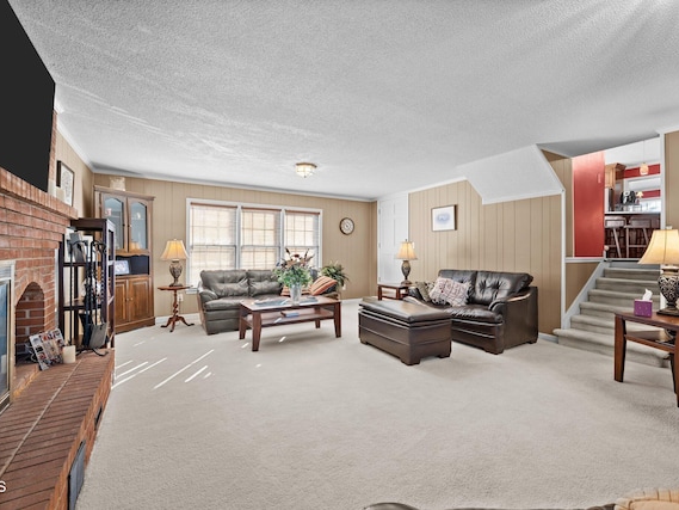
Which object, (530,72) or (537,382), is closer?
(530,72)

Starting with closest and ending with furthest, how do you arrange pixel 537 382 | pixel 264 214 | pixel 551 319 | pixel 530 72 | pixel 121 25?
pixel 121 25 → pixel 530 72 → pixel 537 382 → pixel 551 319 → pixel 264 214

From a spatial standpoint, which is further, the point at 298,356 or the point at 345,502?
the point at 298,356

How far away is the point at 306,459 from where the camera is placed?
74.0 inches

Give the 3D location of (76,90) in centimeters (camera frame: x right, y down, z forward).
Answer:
(-213, -134, 274)

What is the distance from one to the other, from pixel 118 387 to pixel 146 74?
2.58m

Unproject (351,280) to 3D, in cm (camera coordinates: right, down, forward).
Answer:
(30, 61, 791)

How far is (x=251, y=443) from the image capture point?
2039 mm

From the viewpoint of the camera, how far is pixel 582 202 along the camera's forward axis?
4764 mm

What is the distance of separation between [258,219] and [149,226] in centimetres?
201

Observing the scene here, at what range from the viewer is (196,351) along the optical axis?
395cm

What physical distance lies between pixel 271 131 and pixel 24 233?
232cm

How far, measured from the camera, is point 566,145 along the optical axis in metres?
4.05

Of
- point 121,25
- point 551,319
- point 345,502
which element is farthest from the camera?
point 551,319

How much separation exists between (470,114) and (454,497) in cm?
305

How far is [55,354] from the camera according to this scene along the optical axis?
2.46 meters

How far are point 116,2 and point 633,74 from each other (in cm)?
339

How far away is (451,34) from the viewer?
1948mm

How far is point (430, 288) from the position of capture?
5.15 metres

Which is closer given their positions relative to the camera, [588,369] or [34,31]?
[34,31]

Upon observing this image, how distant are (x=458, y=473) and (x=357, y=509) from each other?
0.60 meters

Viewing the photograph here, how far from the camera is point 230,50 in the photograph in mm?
2173

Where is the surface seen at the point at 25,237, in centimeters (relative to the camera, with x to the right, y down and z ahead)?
(-194, -11, 210)
